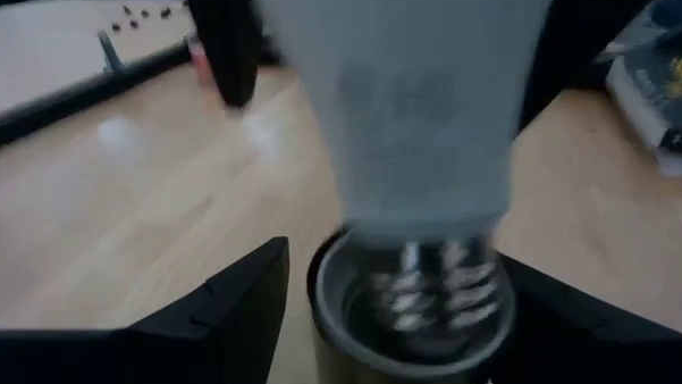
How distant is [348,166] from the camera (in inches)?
2.46

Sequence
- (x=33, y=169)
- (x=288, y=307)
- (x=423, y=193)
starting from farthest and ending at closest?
(x=33, y=169)
(x=288, y=307)
(x=423, y=193)

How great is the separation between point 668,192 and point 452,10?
242 millimetres

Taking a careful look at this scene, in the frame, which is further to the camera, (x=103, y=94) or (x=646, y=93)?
(x=103, y=94)

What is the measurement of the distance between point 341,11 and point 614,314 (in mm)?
68

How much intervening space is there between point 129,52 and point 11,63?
15.2 centimetres

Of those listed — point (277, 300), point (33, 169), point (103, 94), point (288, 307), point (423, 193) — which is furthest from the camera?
point (103, 94)

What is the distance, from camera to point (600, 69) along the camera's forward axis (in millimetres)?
330

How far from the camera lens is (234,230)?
198 millimetres

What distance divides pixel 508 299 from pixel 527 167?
19.0 centimetres

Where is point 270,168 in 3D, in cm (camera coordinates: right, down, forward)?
(-4.8, -1.6, 24.8)

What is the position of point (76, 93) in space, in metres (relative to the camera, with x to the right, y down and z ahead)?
(-0.252, -0.093, 0.343)

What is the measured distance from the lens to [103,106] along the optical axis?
1.157 ft

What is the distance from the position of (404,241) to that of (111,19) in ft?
2.91

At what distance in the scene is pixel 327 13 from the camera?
5.2 cm

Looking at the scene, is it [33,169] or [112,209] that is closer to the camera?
[112,209]

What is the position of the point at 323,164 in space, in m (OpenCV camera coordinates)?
(-0.012, -0.019, 0.252)

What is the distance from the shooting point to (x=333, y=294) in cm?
7.4

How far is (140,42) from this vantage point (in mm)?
560

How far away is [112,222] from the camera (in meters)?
0.21

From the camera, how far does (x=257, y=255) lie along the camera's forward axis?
90 mm

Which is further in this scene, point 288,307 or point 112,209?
point 112,209

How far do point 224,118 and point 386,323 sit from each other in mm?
287
